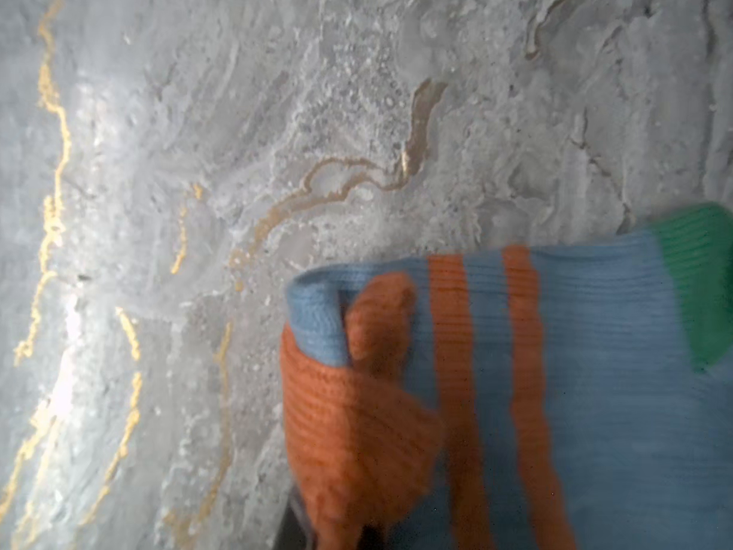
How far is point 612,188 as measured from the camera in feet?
0.43

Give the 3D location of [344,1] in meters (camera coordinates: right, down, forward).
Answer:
(-0.007, -0.069, 0.109)

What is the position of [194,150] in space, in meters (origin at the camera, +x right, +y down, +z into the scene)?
(-0.043, -0.029, 0.097)

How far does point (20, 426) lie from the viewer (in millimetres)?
84

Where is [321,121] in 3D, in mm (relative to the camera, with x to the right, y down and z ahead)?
(-13, -38, 107)

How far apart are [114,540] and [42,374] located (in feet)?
0.13

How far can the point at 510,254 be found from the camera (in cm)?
11.5

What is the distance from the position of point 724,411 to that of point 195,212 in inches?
6.20

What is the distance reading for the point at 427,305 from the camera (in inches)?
4.16

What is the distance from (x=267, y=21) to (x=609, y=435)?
140mm

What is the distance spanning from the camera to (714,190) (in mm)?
141

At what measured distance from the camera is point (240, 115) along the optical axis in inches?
3.97

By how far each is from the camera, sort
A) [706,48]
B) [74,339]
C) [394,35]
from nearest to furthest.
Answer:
[74,339]
[394,35]
[706,48]

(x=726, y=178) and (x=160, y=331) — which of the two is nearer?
(x=160, y=331)

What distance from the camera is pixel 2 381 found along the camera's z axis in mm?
84

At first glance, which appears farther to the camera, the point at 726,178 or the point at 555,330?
the point at 726,178

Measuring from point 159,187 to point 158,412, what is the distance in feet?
0.17

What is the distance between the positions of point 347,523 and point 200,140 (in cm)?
8.7

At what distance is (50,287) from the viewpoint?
0.286ft

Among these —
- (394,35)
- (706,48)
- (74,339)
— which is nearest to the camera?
(74,339)

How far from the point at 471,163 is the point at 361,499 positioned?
8.6 centimetres

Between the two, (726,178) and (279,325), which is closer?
(279,325)

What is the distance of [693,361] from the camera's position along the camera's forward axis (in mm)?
126
